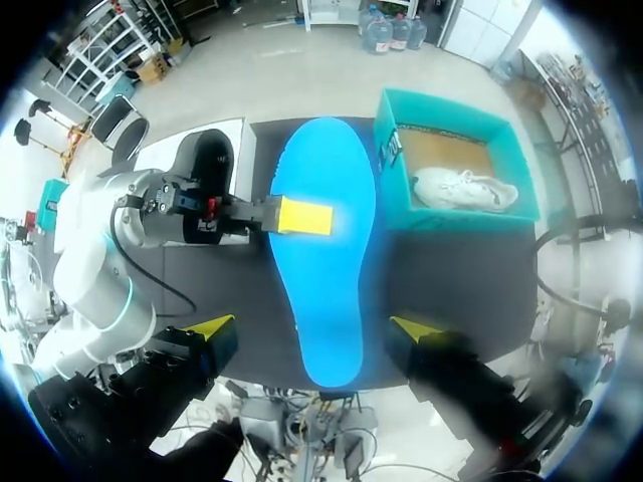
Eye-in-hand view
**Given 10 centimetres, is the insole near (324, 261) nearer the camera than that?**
nope

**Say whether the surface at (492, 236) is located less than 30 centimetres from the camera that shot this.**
nope

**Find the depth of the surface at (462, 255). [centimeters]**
44.4 centimetres

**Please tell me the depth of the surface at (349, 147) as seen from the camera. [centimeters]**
16.8 centimetres

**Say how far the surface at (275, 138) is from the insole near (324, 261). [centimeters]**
46.6 centimetres

